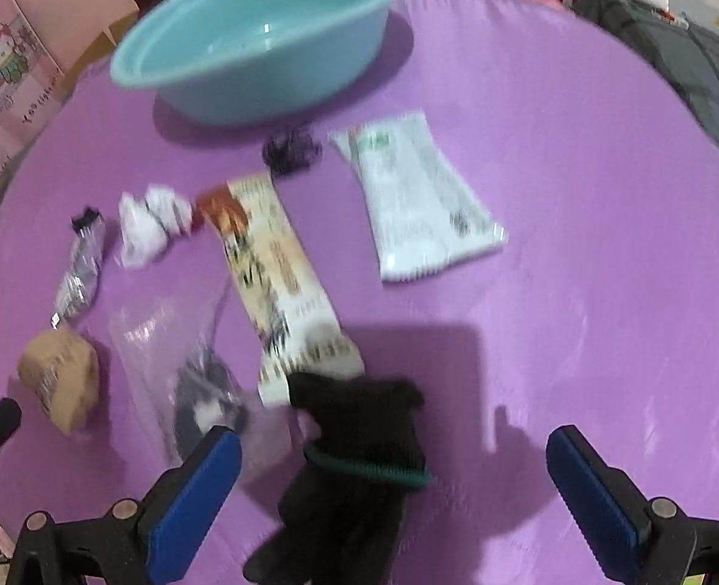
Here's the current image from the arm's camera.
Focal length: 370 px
- Looking at this photo, would you say the surface at (404,123) is nearer to the camera than the surface at (658,537)?
- No
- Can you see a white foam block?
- No
- what is distance of the surface at (138,56) to the camera
Answer in meters.
- 0.246m
- I need to know: is the black glove over 0.08m from the camera? If something is missing from the image, reply None.
- Yes
